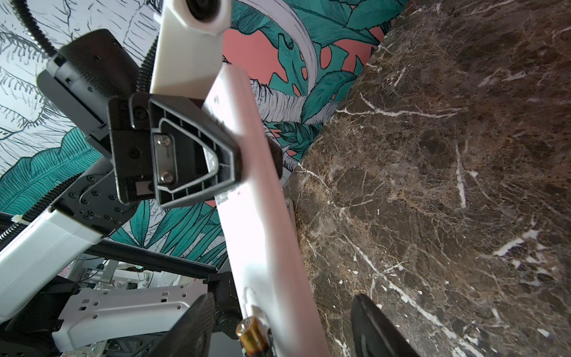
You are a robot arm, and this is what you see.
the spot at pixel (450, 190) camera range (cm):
27.8
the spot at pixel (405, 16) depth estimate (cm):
48.6
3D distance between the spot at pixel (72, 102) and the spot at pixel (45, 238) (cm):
13.7
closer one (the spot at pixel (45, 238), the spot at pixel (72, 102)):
spot at pixel (72, 102)
